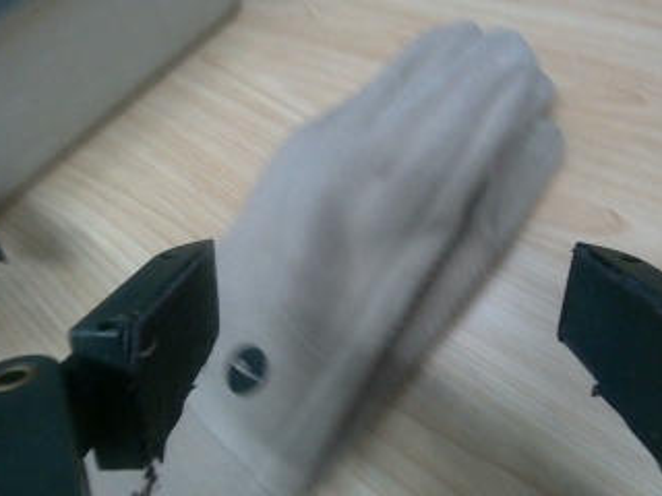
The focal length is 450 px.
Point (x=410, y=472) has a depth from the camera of 14.0 cm.
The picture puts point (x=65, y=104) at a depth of 25.5 cm.
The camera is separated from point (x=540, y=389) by 14.2 cm.
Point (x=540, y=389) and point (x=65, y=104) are 27.5 cm apart.
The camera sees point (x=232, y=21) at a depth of 30.4 cm.
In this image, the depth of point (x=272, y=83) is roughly 25.9 cm.
